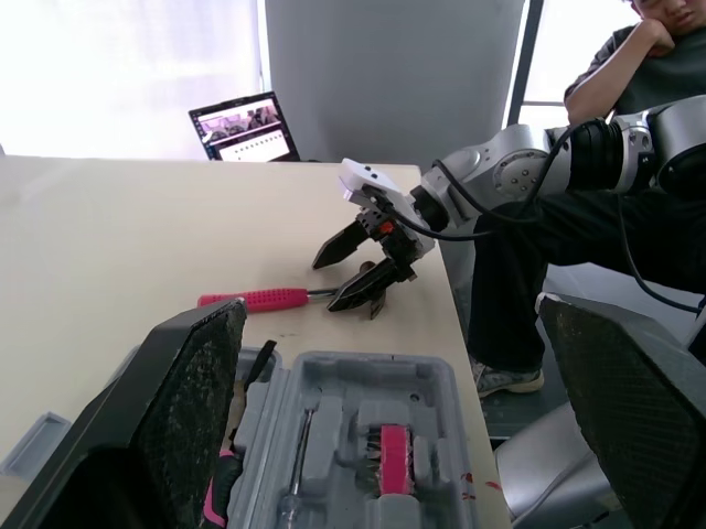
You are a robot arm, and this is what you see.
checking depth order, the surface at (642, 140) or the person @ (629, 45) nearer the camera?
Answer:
The surface at (642, 140).
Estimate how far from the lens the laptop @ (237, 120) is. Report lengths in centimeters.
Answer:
104.3cm.
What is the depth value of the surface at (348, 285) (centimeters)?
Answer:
39.6cm.
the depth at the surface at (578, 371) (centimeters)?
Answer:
8.7cm.
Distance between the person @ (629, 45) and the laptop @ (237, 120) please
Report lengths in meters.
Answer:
0.891m.
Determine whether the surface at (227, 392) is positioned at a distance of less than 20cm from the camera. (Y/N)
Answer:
Y.
